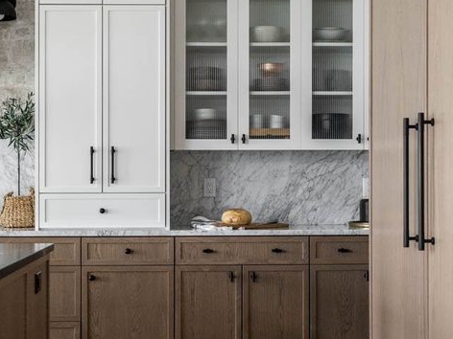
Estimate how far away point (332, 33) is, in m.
4.871
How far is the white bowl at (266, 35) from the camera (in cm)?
486.7
